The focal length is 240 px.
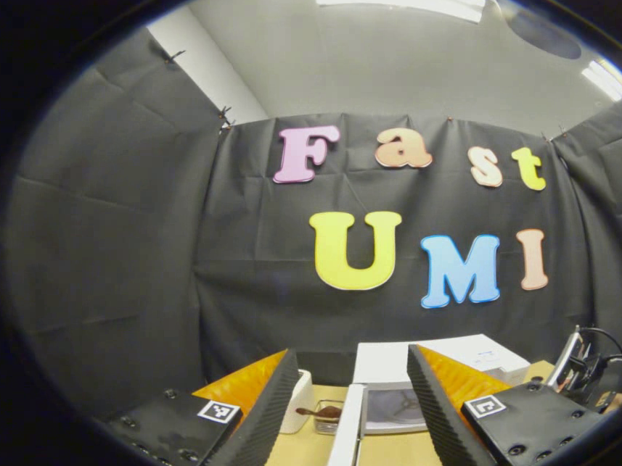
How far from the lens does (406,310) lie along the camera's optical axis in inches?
29.78

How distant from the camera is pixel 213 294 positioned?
2.911ft

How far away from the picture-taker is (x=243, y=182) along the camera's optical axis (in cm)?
102.5

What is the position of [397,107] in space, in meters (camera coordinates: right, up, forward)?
(0.847, 1.555, 2.025)

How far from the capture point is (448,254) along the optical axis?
78.2cm

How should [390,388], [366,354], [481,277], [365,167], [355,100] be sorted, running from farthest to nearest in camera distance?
[355,100]
[365,167]
[481,277]
[366,354]
[390,388]

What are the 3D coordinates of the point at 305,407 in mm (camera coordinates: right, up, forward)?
(-45, -579, 501)

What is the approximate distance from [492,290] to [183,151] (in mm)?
1480

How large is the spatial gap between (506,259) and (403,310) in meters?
0.526

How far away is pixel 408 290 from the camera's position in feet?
2.547

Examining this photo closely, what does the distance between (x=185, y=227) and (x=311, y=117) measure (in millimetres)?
865

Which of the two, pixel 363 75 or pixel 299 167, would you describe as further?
pixel 363 75

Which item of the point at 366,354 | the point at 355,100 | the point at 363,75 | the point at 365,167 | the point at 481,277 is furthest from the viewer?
the point at 355,100

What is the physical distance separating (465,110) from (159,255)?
2.837 metres

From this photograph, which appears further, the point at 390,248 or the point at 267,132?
the point at 267,132

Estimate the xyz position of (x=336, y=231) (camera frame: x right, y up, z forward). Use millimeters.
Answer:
(96, 7, 881)

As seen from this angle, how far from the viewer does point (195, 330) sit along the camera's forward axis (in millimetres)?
834

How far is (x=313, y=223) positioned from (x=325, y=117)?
2.202ft

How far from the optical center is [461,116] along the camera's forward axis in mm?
1812

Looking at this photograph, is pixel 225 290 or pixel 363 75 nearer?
pixel 225 290

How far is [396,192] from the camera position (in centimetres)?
89.2

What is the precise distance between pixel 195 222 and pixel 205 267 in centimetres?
22.9

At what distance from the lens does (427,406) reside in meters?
0.071
